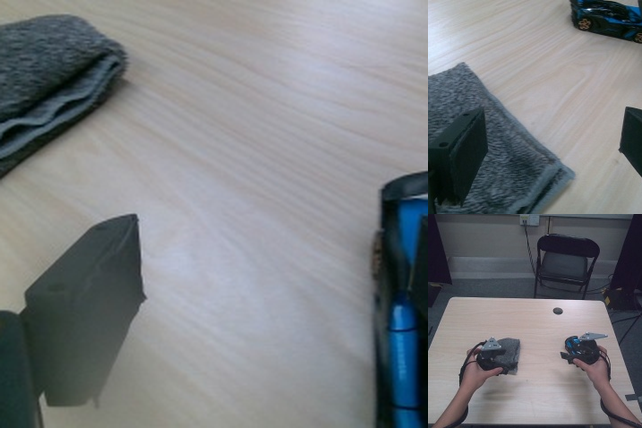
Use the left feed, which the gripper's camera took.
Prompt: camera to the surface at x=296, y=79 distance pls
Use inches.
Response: The estimated depth of the surface at x=296, y=79 from the camera is 9.7in.

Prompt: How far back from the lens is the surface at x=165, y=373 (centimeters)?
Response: The camera is separated from the surface at x=165, y=373 by 16.0cm.

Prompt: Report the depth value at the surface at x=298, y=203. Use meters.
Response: From the viewpoint of this photo, the surface at x=298, y=203 is 0.194m away.

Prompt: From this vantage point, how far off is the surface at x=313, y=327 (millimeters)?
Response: The range from the camera to the surface at x=313, y=327 is 159mm.

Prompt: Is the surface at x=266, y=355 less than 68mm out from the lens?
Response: No.

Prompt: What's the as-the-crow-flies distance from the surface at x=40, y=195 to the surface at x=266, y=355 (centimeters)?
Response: The 3D distance between the surface at x=40, y=195 and the surface at x=266, y=355 comes to 15.6cm.

